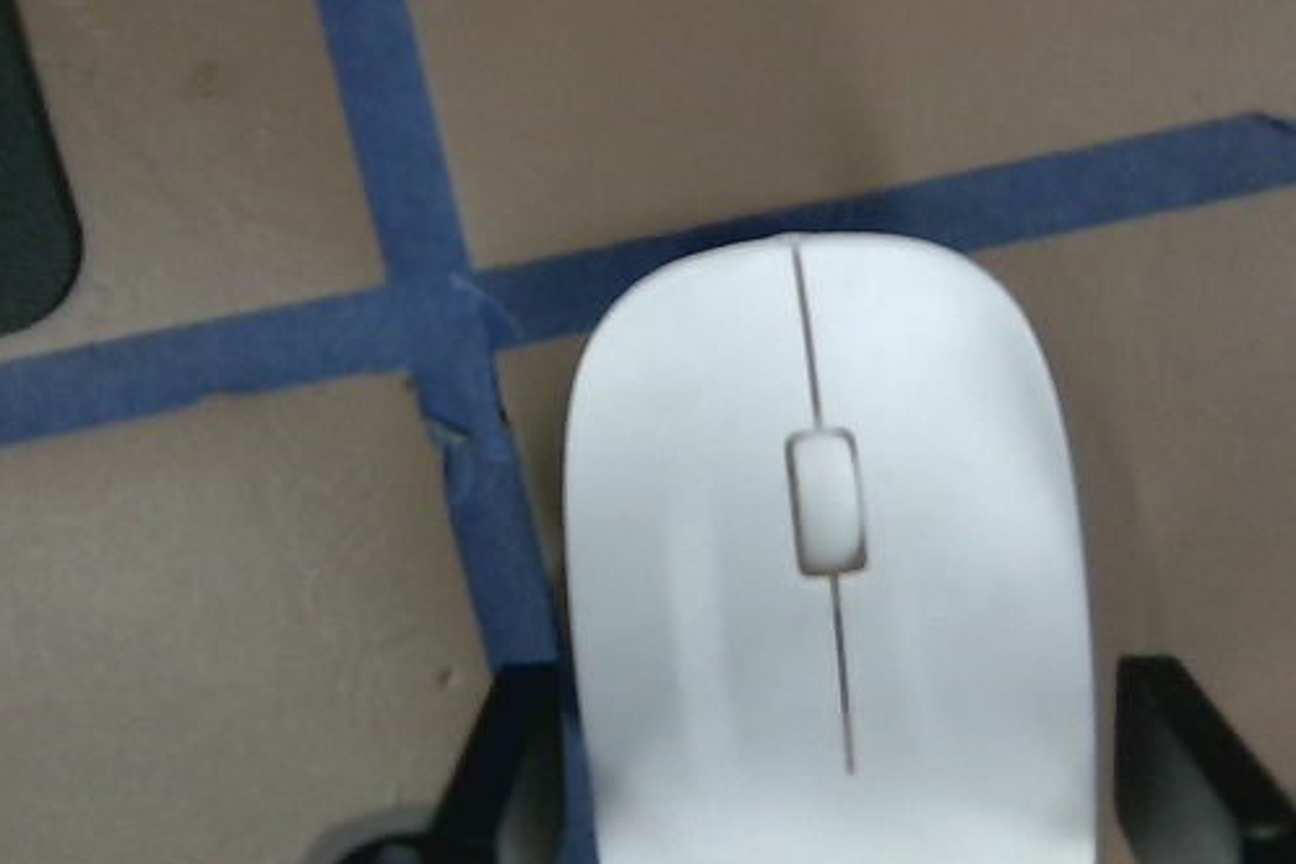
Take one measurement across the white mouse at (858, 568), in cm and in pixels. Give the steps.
Actual size ≈ 5.7 cm
Opposite edges: (572, 576), (1082, 563)
Size in the image = sqrt((1082 - 572)^2 + (576 - 563)^2) = 510 px
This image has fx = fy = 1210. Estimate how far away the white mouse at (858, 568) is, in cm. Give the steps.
Depth = focal length * actual size / size in the image = 1210 * 5.7 / 510 = 13.5 cm
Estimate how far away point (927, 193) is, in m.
0.147
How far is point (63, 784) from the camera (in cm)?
15.4
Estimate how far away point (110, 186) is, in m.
0.140
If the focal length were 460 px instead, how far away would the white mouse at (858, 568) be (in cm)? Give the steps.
Depth = focal length * actual size / size in the image = 460 * 5.7 / 510 = 5.1 cm
